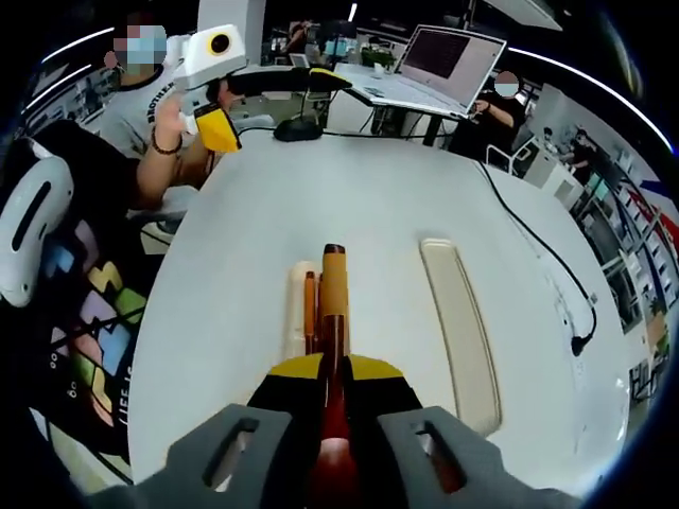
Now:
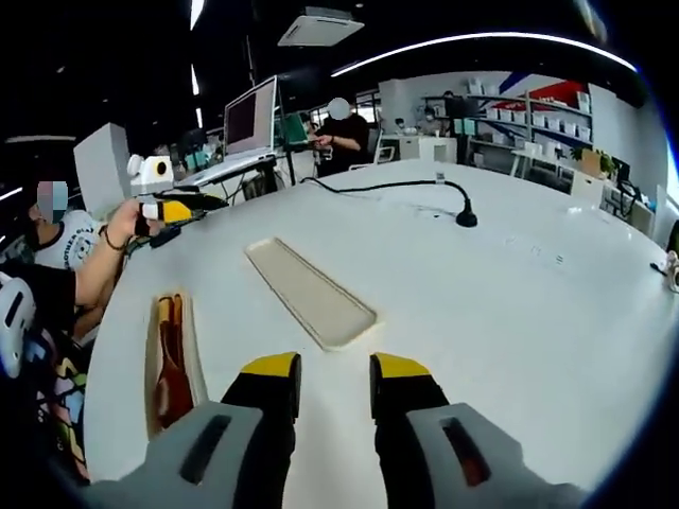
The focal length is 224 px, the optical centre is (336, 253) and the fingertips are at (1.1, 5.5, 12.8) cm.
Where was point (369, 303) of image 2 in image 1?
[502, 405]
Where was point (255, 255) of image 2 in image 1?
[429, 256]
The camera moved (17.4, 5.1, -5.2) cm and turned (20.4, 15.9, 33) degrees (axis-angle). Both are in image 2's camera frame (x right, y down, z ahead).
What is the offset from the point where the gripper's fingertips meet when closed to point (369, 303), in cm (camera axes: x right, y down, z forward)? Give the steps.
In image 1: (502, 405)
Lens distortion: too large to triangulate
Depth ~ 20.3 cm
Right of the camera ~ 3.1 cm
Down from the camera ~ 4.7 cm
Offset = (right, down, depth) - fingertips = (3.1, 4.7, 20.3) - (1.1, 5.5, 12.8) = (2.0, -0.8, 7.5) cm
If I closed now, would that point be between the fingertips? no
